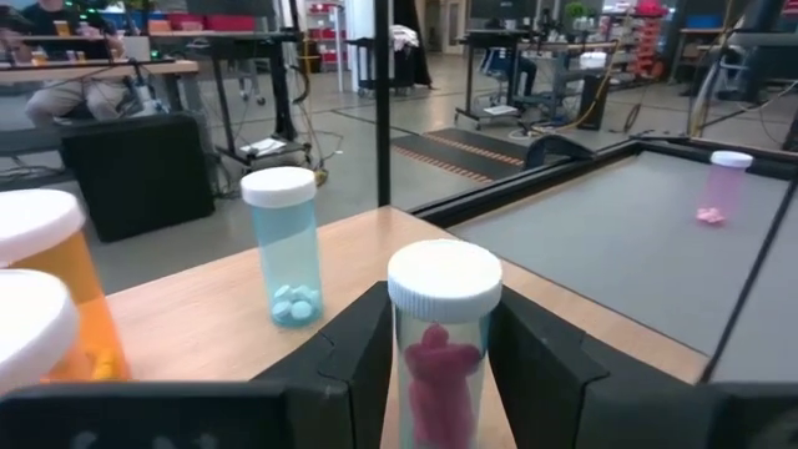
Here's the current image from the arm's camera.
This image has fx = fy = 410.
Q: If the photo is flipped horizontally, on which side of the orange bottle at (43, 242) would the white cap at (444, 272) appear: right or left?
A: Left
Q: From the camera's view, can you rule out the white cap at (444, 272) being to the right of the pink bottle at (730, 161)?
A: Yes
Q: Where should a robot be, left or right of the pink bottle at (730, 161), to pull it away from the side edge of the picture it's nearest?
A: Left
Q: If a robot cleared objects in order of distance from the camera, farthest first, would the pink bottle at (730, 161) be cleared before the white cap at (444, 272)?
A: Yes
